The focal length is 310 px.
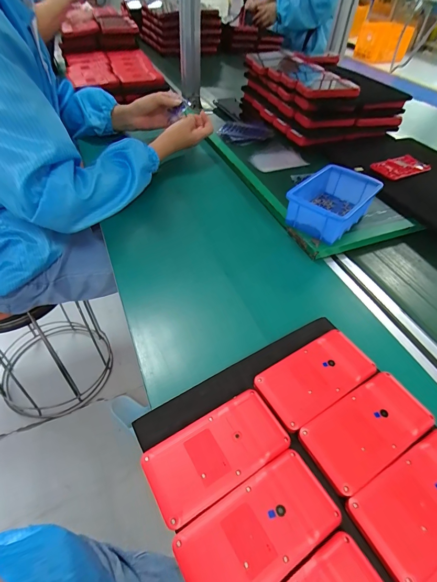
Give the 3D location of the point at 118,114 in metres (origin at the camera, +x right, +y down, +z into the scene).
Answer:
(-0.226, -0.400, 0.712)

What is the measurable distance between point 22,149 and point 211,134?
0.394 meters

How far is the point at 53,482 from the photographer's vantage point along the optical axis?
902 mm

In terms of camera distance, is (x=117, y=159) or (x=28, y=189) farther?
(x=117, y=159)

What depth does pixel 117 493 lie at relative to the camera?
880mm

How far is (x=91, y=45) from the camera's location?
1.119 m

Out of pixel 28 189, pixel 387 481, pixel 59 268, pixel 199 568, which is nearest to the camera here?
pixel 199 568

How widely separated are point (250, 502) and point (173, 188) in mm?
519

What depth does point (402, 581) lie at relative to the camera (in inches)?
8.66

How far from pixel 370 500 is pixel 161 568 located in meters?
0.248

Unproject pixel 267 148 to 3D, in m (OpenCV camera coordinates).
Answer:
(0.106, -0.307, 0.680)

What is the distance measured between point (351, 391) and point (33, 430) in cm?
105.6

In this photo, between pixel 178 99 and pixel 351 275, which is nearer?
pixel 351 275

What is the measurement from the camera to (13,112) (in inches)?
15.91

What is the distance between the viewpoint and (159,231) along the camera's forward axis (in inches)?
22.44

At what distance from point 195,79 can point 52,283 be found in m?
0.661

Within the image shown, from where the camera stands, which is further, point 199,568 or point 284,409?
point 284,409

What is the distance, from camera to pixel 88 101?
26.62 inches

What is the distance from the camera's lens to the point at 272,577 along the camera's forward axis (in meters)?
0.218

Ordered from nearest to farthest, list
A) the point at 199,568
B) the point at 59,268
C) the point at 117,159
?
the point at 199,568 → the point at 117,159 → the point at 59,268

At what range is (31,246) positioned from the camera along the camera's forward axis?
23.10 inches

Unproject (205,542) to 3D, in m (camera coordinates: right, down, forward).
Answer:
(-0.009, 0.184, 0.230)

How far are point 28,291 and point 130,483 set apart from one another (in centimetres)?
62.0
